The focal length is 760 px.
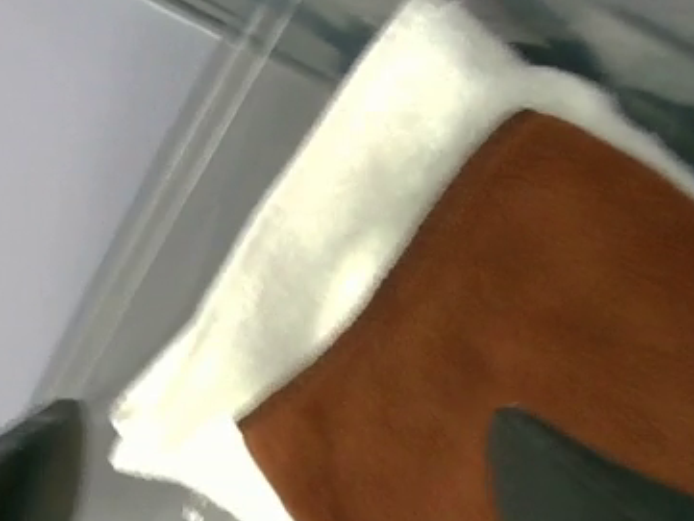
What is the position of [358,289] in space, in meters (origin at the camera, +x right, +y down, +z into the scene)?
(0.004, 0.010, 0.245)

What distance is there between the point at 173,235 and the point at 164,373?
0.051m

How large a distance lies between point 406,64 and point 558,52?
0.043 metres

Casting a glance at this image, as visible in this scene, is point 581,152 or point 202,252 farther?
point 202,252

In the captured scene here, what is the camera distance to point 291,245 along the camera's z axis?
244 mm

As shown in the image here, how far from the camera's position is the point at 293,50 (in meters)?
0.261

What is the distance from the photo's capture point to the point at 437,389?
222mm

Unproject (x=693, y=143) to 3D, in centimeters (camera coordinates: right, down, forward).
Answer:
(9.3, -3.1, 21.1)

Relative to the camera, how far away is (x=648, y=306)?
0.188 m

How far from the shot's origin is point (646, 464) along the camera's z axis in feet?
0.595

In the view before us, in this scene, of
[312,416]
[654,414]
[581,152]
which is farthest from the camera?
[312,416]

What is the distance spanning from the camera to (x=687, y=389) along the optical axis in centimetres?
17.9

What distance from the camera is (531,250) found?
21.0 cm

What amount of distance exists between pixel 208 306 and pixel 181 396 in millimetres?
35

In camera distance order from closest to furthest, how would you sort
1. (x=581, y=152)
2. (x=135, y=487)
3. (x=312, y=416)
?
(x=581, y=152)
(x=312, y=416)
(x=135, y=487)

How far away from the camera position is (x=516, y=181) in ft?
0.707

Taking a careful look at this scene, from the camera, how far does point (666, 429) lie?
0.181 m

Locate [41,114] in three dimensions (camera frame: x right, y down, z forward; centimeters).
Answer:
(-11.4, -5.4, 28.1)

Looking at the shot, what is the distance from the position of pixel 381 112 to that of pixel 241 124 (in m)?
0.062

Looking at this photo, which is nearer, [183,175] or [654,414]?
[654,414]

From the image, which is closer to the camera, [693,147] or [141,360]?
[693,147]

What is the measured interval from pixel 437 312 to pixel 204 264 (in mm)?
94

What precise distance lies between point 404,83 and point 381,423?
4.03 inches
